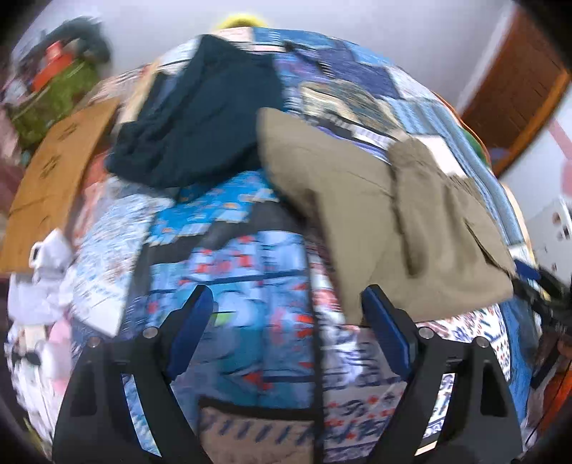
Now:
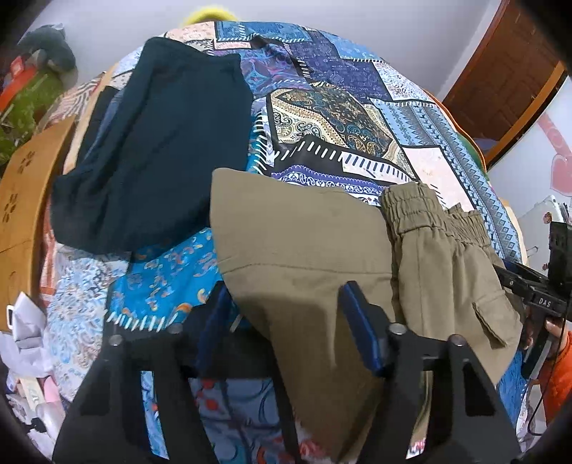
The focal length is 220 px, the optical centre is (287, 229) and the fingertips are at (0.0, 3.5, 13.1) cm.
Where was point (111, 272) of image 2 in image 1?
[155, 207]
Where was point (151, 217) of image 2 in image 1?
[201, 161]
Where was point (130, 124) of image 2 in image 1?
[185, 97]
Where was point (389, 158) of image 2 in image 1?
[392, 135]
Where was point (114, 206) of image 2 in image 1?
[170, 152]
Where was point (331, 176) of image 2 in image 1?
[343, 138]
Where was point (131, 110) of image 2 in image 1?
[186, 87]
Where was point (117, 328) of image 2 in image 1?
[154, 248]
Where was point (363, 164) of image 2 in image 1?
[370, 135]
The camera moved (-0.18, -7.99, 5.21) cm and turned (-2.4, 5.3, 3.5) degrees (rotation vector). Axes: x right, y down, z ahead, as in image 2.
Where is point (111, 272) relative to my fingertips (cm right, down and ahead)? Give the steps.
In image 1: (155, 207)
Lens distortion: too large to triangulate
Depth ≈ 19.2 cm
Right of the camera ≈ -20.5 cm
Down from the camera ≈ 5.0 cm
Offset = (right, down, depth) − fingertips = (-20.5, 5.0, 19.2) − (0.0, 3.5, 13.1) = (-20.5, 1.5, 6.1) cm
Is that point where the fingertips would close? no
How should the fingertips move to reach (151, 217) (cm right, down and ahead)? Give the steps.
In image 1: (201, 161)
Lens distortion: too large to triangulate
Depth ≈ 19.0 cm
Right of the camera ≈ -13.6 cm
Down from the camera ≈ -1.2 cm
Offset = (right, down, depth) − fingertips = (-13.6, -1.2, 19.0) − (0.0, 3.5, 13.1) = (-13.6, -4.7, 5.9) cm
Is that point where the fingertips would close? no
